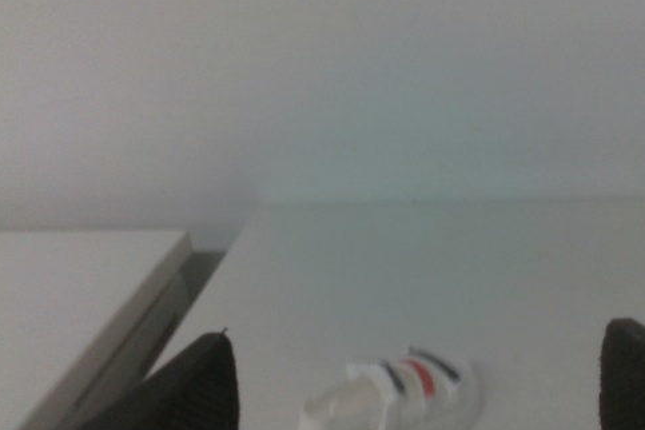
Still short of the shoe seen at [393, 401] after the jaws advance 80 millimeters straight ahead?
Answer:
Yes.
